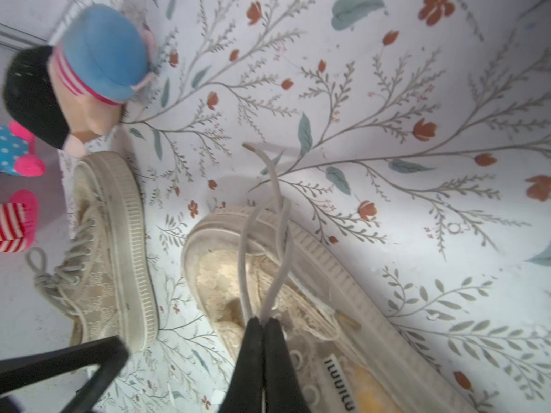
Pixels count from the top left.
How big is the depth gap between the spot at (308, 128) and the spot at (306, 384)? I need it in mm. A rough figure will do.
roughly 52mm
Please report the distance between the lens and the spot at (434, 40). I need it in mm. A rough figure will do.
roughly 130mm
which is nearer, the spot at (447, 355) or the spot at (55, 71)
the spot at (447, 355)
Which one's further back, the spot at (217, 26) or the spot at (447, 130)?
the spot at (217, 26)
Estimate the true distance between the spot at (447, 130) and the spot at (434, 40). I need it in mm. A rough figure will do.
roughly 47mm
